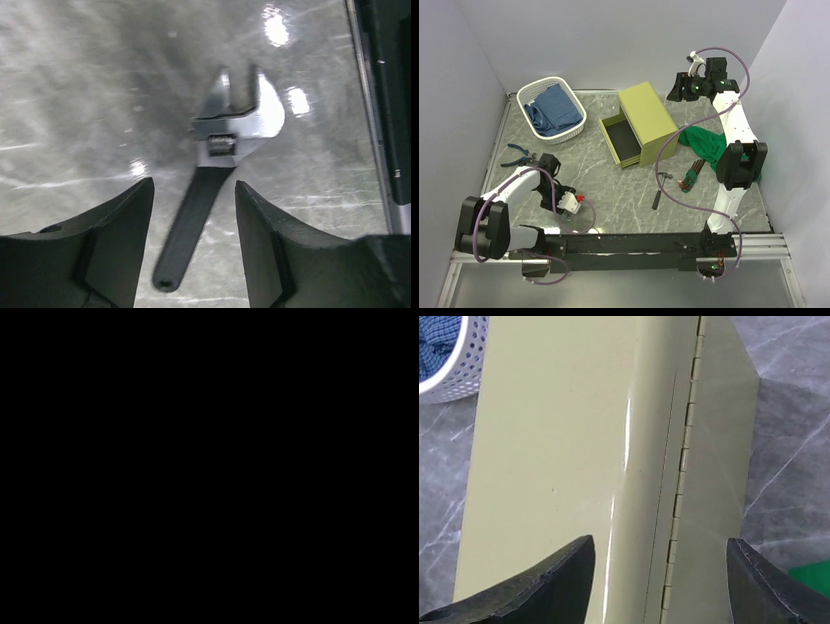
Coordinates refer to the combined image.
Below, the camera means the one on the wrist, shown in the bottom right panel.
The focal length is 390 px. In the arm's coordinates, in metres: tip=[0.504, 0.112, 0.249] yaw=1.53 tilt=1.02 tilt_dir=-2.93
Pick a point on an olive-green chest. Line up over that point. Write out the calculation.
Olive-green chest: at (576, 440)
Spot straight below the gripper: (761, 539)
Error right in the picture ≈ -0.067 m
Error up in the picture ≈ 0.055 m
Picture right, in the arm's axes = (cos(yaw), sin(yaw)) = (cos(1.53), sin(1.53)) = (0.041, 0.999)
Picture up, in the arm's axes = (-sin(yaw), cos(yaw)) = (-0.999, 0.041)
Move = error right × picture right + error up × picture up = -0.067 × (0.041, 0.999) + 0.055 × (-0.999, 0.041) = (-0.058, -0.065) m
New position = tip + move = (0.504, 0.112) + (-0.058, -0.065) = (0.446, 0.047) m
Distance to move = √((-0.058)² + (-0.065)²) = 0.087 m
Lined up before moving (within 0.02 m)? 0.087 ≥ 0.02, so no
